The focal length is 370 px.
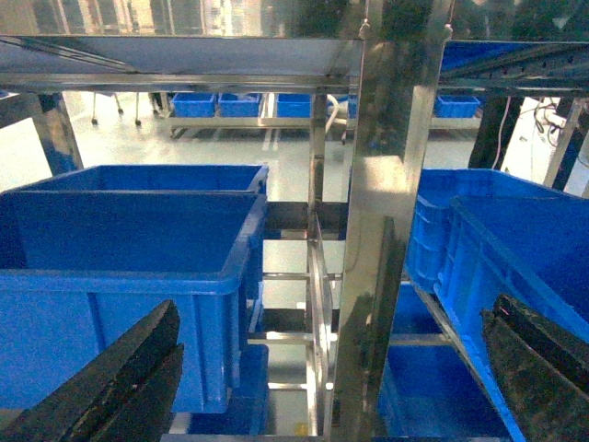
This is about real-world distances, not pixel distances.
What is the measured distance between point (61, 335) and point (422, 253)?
0.550m

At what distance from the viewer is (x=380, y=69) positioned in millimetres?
170

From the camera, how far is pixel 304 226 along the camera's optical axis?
104.8cm

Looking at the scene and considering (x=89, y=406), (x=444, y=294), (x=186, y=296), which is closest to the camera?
(x=89, y=406)

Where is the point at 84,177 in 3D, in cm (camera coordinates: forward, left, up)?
(93.1, 55.0, 13.3)

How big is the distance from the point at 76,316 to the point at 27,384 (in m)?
0.117

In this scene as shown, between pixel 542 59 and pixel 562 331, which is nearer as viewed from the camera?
pixel 562 331

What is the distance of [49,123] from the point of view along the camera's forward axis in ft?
3.043

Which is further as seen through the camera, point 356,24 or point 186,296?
point 186,296

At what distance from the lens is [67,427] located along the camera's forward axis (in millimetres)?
60

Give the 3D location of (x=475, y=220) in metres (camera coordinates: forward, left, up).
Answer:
(0.501, -0.233, 0.013)

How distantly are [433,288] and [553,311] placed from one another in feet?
1.062

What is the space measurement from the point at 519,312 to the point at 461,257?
475 millimetres

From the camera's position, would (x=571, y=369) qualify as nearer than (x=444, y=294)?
Yes

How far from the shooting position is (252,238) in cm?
45.5

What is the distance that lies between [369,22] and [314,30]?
0.025 meters

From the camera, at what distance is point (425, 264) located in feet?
2.144

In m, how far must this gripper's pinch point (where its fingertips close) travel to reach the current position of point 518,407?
0.049

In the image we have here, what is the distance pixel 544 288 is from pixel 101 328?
16.64 inches

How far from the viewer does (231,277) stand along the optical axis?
338 millimetres

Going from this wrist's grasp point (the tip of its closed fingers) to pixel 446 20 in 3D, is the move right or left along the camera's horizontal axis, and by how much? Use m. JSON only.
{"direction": "right", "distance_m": 0.054}

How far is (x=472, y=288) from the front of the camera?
19.21 inches

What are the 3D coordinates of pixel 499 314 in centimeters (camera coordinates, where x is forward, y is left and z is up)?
(9.8, -5.2, -2.3)

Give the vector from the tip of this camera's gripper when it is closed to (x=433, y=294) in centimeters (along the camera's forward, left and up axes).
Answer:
(60.0, -23.7, -9.9)

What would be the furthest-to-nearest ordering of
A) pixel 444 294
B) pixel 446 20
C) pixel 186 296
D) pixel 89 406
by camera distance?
pixel 444 294 > pixel 186 296 > pixel 446 20 > pixel 89 406

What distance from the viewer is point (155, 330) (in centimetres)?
8.5

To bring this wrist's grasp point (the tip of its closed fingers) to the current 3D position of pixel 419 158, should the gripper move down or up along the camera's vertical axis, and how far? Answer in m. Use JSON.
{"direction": "up", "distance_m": 0.060}
